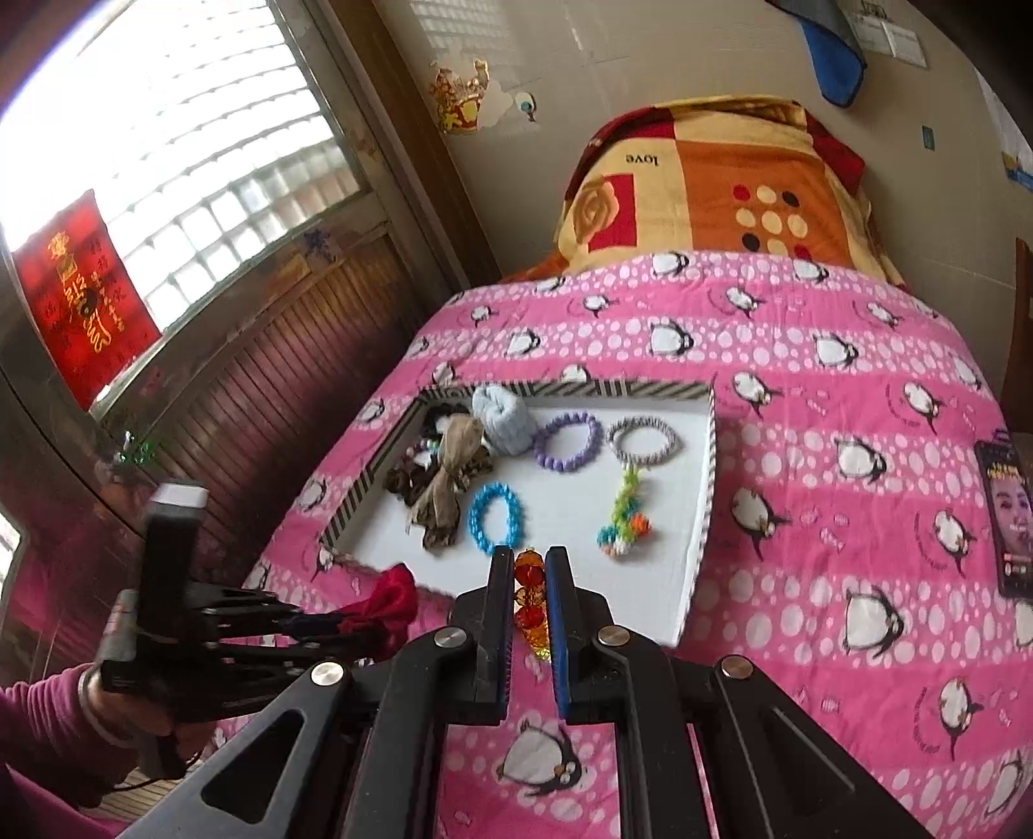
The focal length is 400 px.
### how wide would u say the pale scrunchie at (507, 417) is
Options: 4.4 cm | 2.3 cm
4.4 cm

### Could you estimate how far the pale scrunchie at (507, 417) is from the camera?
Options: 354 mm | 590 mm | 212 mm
354 mm

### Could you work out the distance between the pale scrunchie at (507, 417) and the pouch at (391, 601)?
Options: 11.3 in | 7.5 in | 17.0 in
7.5 in

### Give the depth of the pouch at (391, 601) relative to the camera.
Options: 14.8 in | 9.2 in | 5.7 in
9.2 in

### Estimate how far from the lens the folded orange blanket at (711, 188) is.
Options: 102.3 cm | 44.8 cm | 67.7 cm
44.8 cm

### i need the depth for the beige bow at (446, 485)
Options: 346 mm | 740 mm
346 mm

